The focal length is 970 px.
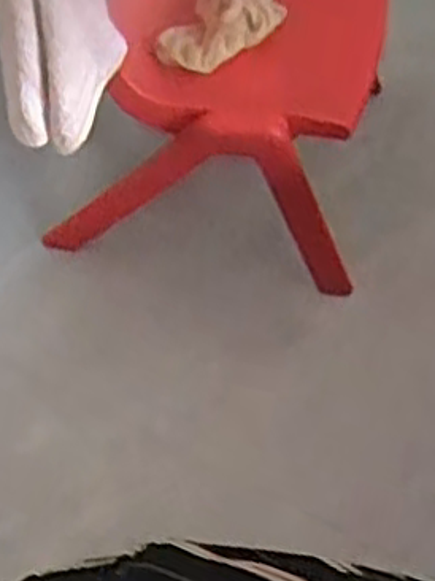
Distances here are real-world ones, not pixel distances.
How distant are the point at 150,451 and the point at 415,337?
36.5 centimetres

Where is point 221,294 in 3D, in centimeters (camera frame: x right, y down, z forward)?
(0.4, 0.5, 112.5)

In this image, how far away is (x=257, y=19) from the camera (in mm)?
996

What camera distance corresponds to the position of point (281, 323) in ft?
3.799

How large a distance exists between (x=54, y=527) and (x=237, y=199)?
0.392 meters

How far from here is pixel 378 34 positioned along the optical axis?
1171 mm

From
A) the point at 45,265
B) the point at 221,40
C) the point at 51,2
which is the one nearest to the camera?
the point at 51,2

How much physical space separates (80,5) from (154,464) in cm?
46.8

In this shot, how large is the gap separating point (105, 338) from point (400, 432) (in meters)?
0.392

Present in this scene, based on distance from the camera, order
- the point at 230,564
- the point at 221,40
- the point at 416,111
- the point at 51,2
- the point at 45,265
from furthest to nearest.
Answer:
the point at 416,111
the point at 45,265
the point at 221,40
the point at 51,2
the point at 230,564

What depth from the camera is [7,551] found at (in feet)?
3.192

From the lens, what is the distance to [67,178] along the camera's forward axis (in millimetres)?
1302

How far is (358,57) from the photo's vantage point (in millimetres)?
1199

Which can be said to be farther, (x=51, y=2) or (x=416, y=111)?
(x=416, y=111)

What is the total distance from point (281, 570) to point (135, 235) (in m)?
0.593

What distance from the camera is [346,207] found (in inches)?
44.32

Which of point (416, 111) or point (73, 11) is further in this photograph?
point (416, 111)

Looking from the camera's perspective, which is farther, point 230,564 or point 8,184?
point 8,184

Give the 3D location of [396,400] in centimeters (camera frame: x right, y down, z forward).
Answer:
(21.8, 13.6, 121.0)

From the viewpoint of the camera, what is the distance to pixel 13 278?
110.9 centimetres

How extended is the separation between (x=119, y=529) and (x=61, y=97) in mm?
436

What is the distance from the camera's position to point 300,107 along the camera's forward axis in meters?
1.256

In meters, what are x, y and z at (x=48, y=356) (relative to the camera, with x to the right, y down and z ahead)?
(-0.189, 0.074, 1.066)
